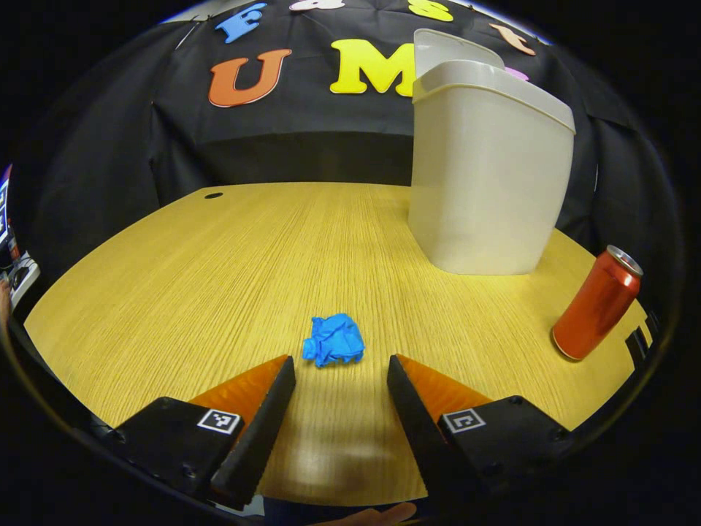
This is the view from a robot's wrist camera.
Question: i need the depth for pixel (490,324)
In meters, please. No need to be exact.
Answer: 0.17

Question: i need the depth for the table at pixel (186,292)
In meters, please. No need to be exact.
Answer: 0.19

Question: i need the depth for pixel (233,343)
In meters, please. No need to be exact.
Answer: 0.14

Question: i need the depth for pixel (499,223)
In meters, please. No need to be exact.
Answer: 0.20

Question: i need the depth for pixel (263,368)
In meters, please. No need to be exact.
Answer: 0.11

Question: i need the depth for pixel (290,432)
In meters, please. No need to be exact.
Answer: 0.09

